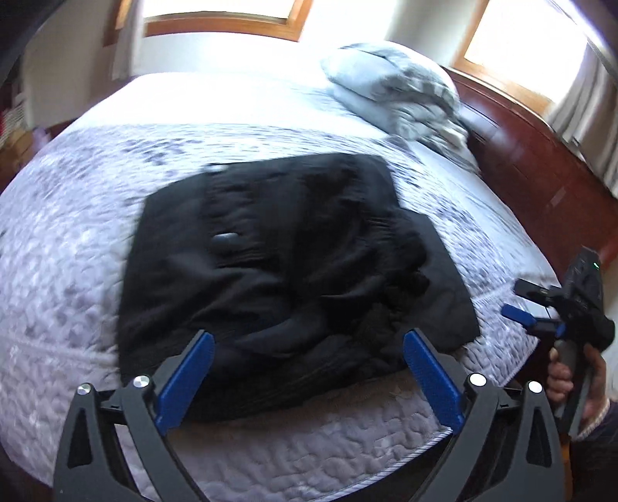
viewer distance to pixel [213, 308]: 177 millimeters
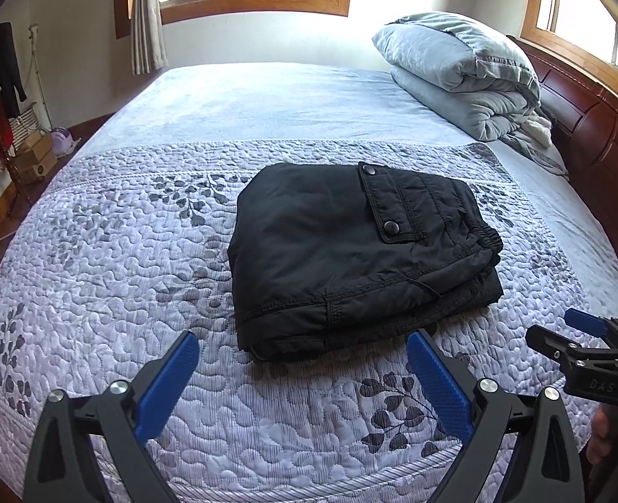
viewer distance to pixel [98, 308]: 248 millimeters
